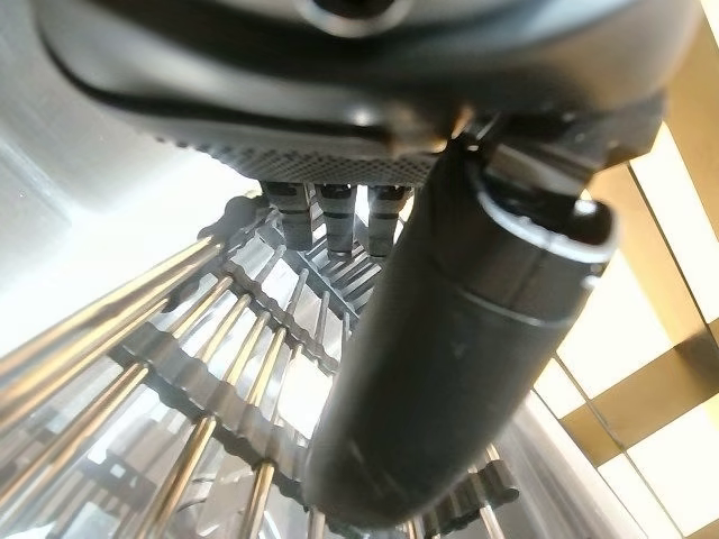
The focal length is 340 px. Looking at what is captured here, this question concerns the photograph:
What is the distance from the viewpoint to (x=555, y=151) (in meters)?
0.051

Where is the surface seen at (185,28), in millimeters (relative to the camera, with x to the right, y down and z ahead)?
(-23, -31, 41)

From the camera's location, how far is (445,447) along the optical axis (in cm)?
6.6

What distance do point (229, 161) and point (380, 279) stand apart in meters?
0.040

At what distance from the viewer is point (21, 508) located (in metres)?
0.101

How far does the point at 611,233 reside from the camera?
0.190 ft

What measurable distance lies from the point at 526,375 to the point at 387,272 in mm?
31

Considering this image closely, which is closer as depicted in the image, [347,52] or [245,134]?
[347,52]

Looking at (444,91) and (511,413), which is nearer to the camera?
(444,91)

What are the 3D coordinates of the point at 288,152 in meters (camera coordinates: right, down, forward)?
(-0.017, -0.026, 0.067)

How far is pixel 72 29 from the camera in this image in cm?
4.3

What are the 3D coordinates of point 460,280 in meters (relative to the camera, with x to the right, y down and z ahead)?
(0.013, -0.001, 0.054)

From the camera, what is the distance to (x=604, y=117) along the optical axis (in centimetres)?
5.0

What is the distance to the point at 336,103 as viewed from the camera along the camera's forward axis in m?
0.051

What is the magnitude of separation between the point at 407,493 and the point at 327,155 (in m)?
0.071

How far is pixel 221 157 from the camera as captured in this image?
0.231 feet

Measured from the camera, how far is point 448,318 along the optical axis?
0.183 feet

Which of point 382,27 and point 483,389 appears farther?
point 483,389

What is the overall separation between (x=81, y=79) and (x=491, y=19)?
0.058 metres

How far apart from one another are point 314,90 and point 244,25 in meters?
0.011

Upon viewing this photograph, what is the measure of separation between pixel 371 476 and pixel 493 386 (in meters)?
0.033
